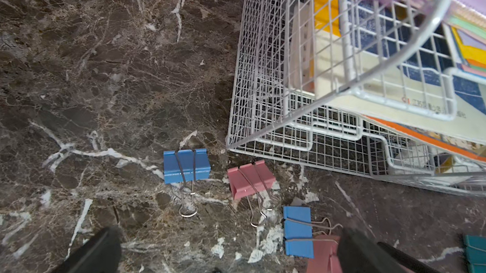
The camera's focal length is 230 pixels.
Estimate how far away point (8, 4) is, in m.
0.27
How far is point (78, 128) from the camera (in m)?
0.26
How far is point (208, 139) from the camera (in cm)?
29.1
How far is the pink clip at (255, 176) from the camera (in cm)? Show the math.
True size ≈ 5.2 cm
Edge pixels: (230, 185), (271, 172)
Size in the image = √((271 - 230)² + (185 - 172)²) = 43 px
Distance from the camera = focal length × true size / size in the image = 230 × 5.2 / 43 = 27.8 cm
